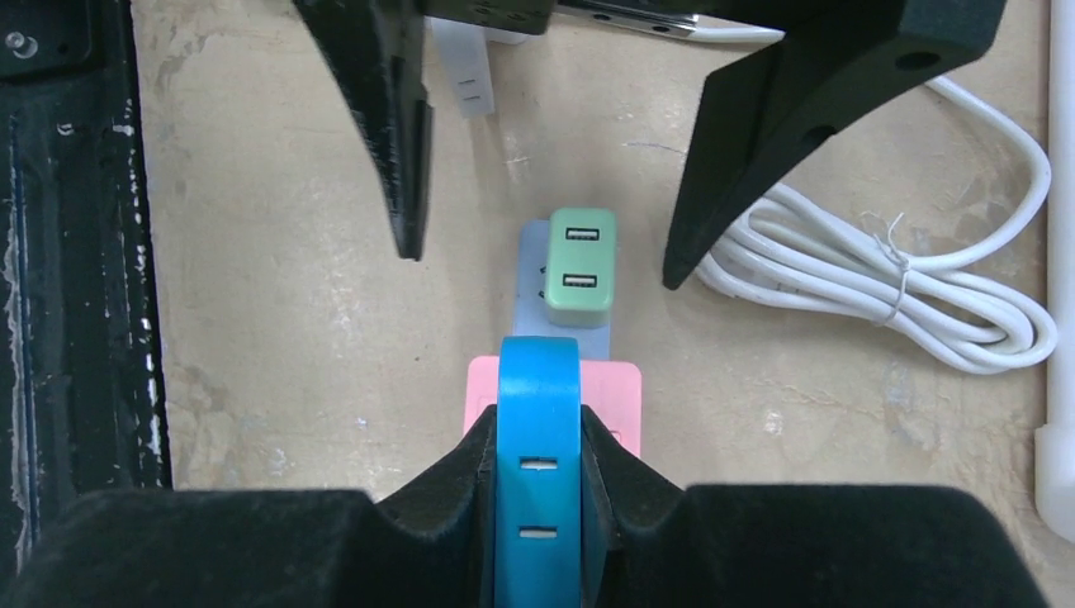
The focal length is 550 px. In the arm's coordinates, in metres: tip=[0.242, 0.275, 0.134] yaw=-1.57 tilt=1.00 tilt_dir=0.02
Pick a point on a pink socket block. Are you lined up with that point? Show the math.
Pink socket block: pixel (610, 376)
Where the gripper would land if lowered straight down: (540, 408)
Offset right in the picture ~ 0.023 m
Offset up in the picture ~ 0.011 m
Picture right, in the arm's axes = (cos(yaw), sin(yaw)) = (cos(-1.57), sin(-1.57)) = (0.001, -1.000)
Picture up, in the arm's axes = (-sin(yaw), cos(yaw)) = (1.000, 0.001)
Move = offset right * picture right + offset up * picture up = 0.023 * (0.001, -1.000) + 0.011 * (1.000, 0.001) = (0.011, -0.023) m
New position = tip + move = (0.242, 0.275) + (0.011, -0.023) = (0.253, 0.252) m
Length of the move = sqrt(0.011**2 + (-0.023)**2) = 0.025 m
Lined up (within 0.02 m)? 0.025 >= 0.02, so no
